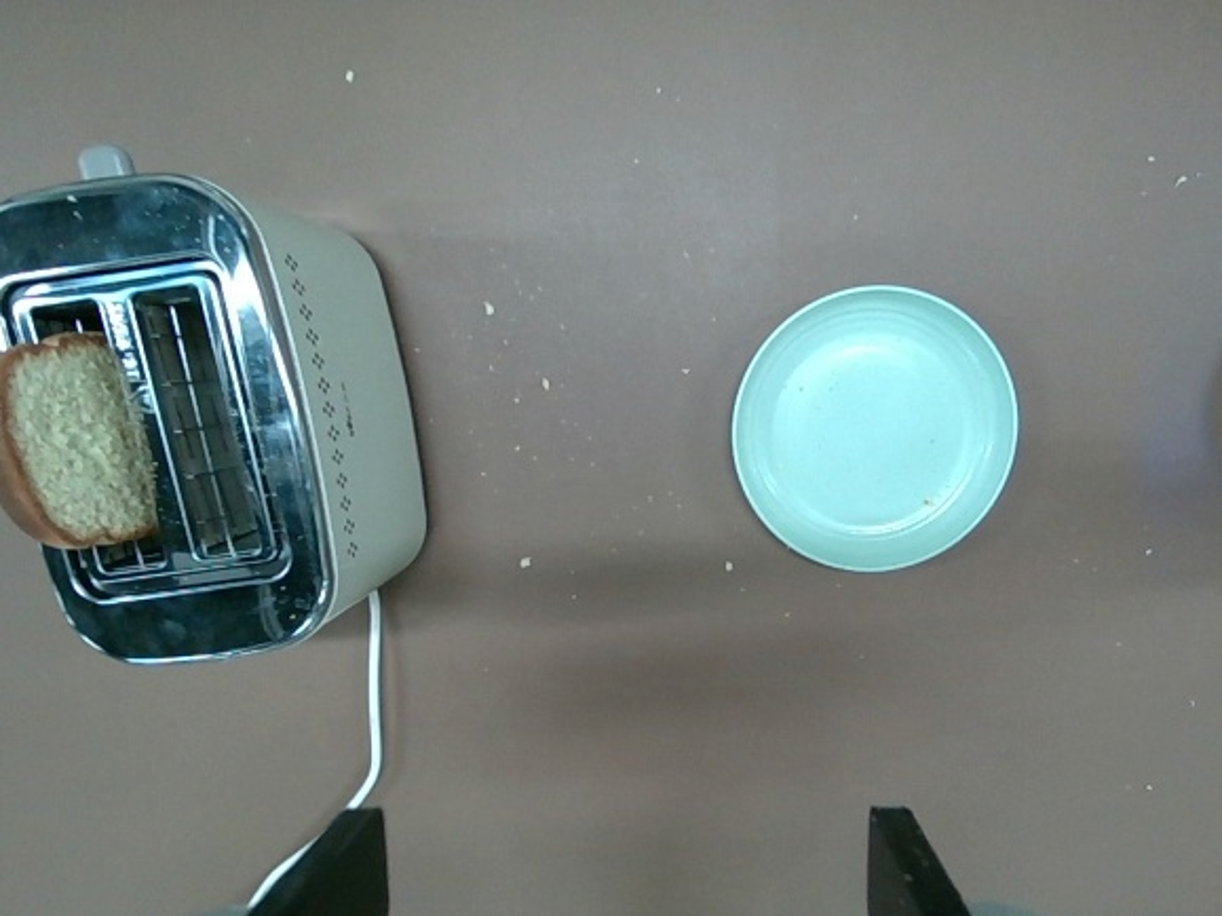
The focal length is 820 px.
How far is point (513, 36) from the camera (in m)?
0.54
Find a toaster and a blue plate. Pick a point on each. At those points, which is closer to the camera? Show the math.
Toaster: pixel (241, 315), depth ≈ 40.1 cm
Blue plate: pixel (874, 421), depth ≈ 57.9 cm
Comparison: 40.1 < 57.9
Closer to the camera: toaster
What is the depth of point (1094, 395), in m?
0.58
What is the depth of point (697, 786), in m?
0.64
